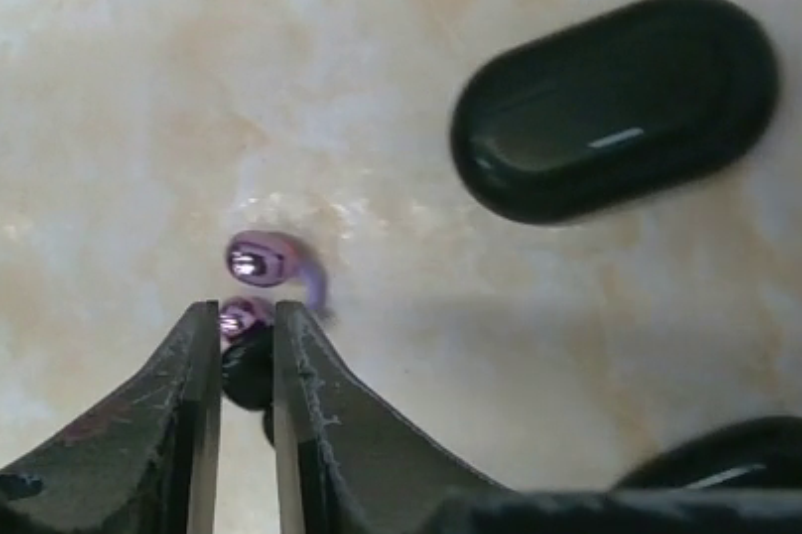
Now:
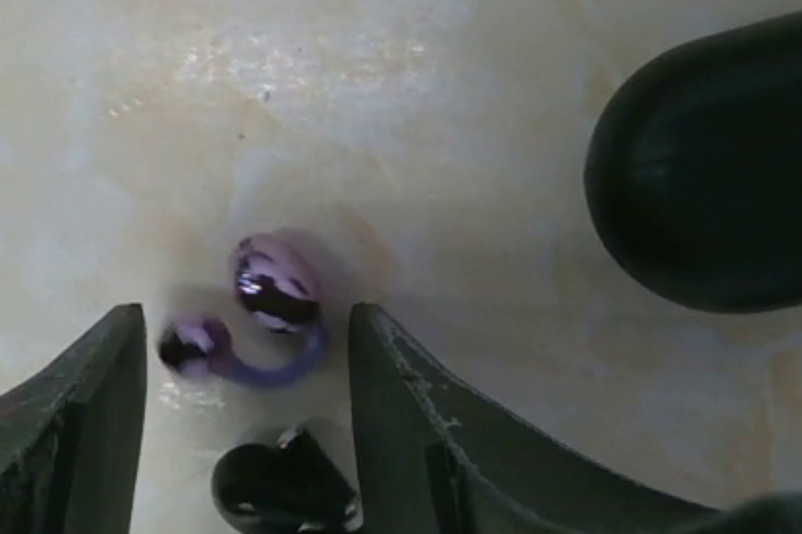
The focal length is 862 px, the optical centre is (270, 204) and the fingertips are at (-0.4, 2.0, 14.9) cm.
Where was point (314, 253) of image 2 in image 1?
[289, 223]
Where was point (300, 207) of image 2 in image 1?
[280, 192]
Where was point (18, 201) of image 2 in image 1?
[98, 203]
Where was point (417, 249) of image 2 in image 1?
[357, 211]
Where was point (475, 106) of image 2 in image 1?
[389, 112]
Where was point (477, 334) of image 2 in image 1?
[401, 267]
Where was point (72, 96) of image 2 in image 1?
[135, 130]
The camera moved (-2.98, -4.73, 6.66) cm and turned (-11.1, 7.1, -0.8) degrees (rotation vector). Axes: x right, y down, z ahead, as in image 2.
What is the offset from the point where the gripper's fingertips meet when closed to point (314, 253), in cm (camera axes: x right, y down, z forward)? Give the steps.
Match in image 1: (289, 223)
Lens distortion: small
Without the rotation = (289, 223) rotated by (11.1, -7.1, 0.8) degrees = (182, 53)
Shift in y = 53 − 253 = -200 px
Pixels from centre = 53 − 204 = -151 px
Depth = (focal length × move down − pixels from centre × move ahead) ÷ shift = (862 × (-4.73) − (-151) × 6.66) ÷ (-200) = (-4077.26 − (-1005.66)) ÷ (-200) = -3071.6 ÷ (-200) = 15.4 cm
Right of the camera = (x − centre x) × depth ÷ focal length = (314 − 270) × 15.4 ÷ 862 = 0.8 cm
Down from the camera = (y − centre y) × depth ÷ focal length = (253 − 204) × 15.4 ÷ 862 = 0.9 cm
Offset = (right, down, depth) − fingertips = (0.8, 0.9, 15.4) − (-0.4, 2.0, 14.9) = (1.2, -1.1, 0.5) cm
Between the fingers? maybe
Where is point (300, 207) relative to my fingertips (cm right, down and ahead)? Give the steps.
Match in image 1: (280, 192)
Lens distortion: small
Without the rotation = (280, 192) rotated by (11.1, -7.1, 0.8) degrees = (173, 21)
Shift in y = 21 − 207 = -186 px
Pixels from centre = 21 − 204 = -183 px
Depth = (focal length × move down − pixels from centre × move ahead) ÷ shift = (862 × (-4.73) − (-183) × 6.66) ÷ (-186) = (-4077.26 − (-1218.78)) ÷ (-186) = -2858.48 ÷ (-186) = 15.4 cm
Right of the camera = (x − centre x) × depth ÷ focal length = (300 − 270) × 15.4 ÷ 862 = 0.5 cm
Down from the camera = (y − centre y) × depth ÷ focal length = (207 − 204) × 15.4 ÷ 862 = 0.1 cm
Offset = (right, down, depth) − fingertips = (0.5, 0.1, 15.4) − (-0.4, 2.0, 14.9) = (0.9, -1.9, 0.5) cm
Between the fingers? no
